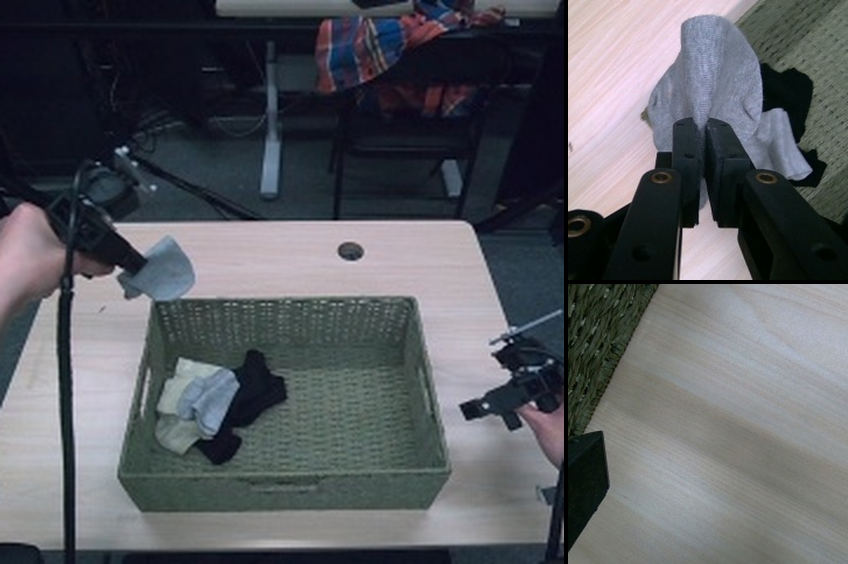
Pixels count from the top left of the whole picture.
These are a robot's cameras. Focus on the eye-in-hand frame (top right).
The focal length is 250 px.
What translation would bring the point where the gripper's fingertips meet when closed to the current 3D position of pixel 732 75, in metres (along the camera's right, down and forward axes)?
(0.016, -0.041, 0.042)

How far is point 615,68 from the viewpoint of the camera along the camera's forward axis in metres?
0.38

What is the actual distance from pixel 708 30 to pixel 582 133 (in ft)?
1.06

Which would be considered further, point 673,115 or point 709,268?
point 709,268

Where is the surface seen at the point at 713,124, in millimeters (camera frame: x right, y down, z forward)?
(2, -7, 121)

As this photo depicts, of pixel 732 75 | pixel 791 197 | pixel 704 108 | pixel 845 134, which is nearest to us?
pixel 791 197

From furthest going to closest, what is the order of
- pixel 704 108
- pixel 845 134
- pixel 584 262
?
pixel 845 134, pixel 704 108, pixel 584 262

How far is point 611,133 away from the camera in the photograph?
373 millimetres

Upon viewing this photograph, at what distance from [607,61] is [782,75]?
0.848 ft

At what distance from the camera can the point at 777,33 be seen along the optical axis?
37.1 centimetres

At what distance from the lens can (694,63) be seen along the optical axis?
4.70 inches

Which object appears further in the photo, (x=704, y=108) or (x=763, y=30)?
(x=763, y=30)

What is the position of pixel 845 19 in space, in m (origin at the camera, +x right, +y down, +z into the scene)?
(0.190, -0.169, 0.373)

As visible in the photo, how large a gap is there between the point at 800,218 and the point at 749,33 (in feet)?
1.16

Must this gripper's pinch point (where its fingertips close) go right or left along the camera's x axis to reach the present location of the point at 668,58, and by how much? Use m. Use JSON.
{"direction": "left", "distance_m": 0.058}

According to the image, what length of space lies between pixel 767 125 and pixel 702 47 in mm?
198

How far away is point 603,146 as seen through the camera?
1.221ft

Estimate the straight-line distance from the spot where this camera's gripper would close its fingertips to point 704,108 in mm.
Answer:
20

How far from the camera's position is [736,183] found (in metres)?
0.09

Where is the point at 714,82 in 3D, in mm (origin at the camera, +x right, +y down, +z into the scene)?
(3, -28, 123)

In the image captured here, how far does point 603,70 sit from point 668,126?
0.864 ft

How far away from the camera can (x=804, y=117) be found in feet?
1.15

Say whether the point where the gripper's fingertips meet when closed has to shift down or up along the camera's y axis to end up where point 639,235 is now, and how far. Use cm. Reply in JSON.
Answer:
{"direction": "down", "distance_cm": 1.9}

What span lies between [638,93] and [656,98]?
21.4 centimetres

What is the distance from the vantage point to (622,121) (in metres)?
0.37

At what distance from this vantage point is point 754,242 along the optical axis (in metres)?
0.08

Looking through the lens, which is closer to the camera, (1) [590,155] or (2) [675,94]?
(2) [675,94]
